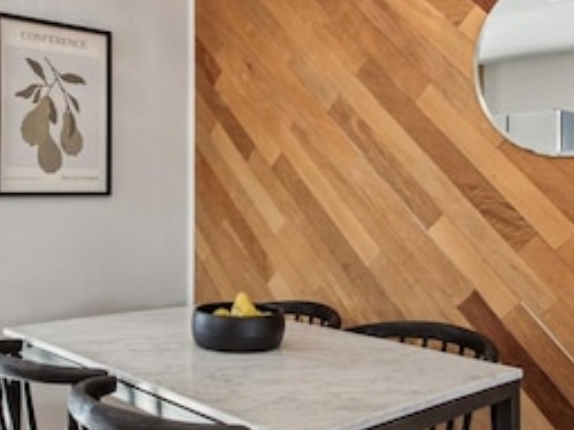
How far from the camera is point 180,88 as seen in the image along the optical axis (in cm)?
328

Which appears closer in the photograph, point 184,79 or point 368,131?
point 368,131

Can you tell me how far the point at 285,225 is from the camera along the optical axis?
9.37 ft

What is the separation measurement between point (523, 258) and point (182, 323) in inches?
43.2

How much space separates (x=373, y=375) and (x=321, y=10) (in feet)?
5.02

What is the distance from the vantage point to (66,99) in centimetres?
286

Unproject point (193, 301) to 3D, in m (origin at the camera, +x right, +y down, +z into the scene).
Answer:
(-0.46, 0.41, 3.36)

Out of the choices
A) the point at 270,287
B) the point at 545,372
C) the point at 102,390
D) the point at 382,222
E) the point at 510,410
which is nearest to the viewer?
the point at 102,390

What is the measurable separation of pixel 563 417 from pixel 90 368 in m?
1.33

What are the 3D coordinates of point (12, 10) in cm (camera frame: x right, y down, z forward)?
(-110, -82, 268)

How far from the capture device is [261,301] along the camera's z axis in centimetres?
298

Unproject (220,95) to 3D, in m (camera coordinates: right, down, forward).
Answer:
(-0.31, -0.55, 3.14)

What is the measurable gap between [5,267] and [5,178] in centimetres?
36

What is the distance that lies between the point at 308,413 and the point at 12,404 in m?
0.82

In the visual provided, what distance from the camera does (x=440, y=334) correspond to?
2.15 metres

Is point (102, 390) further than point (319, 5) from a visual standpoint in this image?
No

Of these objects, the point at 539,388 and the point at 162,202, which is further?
the point at 162,202

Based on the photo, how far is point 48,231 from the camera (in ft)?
9.28

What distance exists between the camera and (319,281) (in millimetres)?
2749

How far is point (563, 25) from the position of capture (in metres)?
2.01

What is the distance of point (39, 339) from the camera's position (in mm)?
2056

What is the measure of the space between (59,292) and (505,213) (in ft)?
5.91

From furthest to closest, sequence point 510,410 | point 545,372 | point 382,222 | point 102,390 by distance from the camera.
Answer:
1. point 382,222
2. point 545,372
3. point 510,410
4. point 102,390
